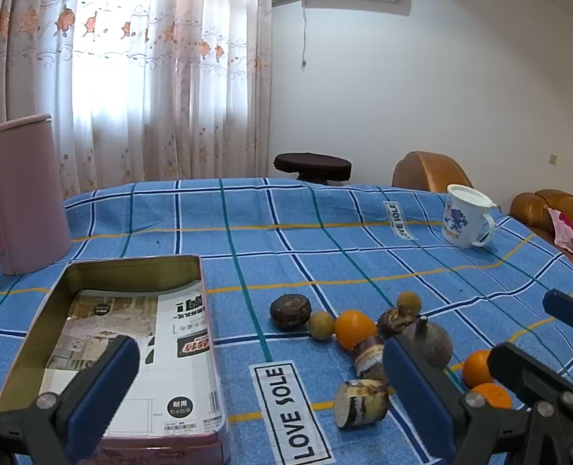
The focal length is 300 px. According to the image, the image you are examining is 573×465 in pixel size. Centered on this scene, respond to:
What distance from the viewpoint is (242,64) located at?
193.6 cm

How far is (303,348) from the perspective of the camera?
242 mm

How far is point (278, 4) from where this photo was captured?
7.003 feet

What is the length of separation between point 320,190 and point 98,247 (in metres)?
0.379

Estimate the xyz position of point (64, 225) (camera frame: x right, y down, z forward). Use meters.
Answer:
(-0.331, -0.018, 0.349)

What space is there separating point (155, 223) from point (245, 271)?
0.188 meters

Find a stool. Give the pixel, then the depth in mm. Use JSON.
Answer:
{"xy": [312, 166], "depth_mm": 2105}

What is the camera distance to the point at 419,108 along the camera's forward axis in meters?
2.224

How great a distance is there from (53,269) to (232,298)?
26.3 cm

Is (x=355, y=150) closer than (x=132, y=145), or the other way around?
(x=132, y=145)

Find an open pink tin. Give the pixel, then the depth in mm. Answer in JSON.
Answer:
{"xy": [153, 454], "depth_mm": 111}

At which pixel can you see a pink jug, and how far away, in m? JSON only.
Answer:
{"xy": [11, 195], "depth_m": 0.253}

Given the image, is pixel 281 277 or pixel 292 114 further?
pixel 292 114

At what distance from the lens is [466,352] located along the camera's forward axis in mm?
238

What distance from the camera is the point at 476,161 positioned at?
2.221 meters

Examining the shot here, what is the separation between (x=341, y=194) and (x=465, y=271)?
0.253 meters

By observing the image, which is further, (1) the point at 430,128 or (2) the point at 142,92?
(1) the point at 430,128

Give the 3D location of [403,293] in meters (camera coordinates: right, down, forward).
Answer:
(0.129, 0.065, 0.301)

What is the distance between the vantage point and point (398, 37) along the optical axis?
2.027 metres

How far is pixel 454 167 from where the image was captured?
1.427 meters
